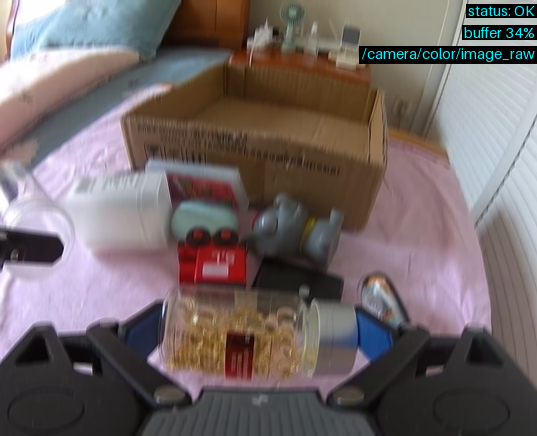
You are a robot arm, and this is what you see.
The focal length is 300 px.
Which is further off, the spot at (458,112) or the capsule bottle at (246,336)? The spot at (458,112).
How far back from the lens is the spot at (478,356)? 6.9 centimetres.
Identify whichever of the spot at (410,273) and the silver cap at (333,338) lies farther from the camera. The spot at (410,273).
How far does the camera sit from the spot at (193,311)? 12.0 centimetres.
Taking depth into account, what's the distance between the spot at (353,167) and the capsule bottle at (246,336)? 16.6 centimetres.
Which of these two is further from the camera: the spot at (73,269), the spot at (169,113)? The spot at (169,113).
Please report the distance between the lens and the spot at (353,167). 23.3 centimetres.
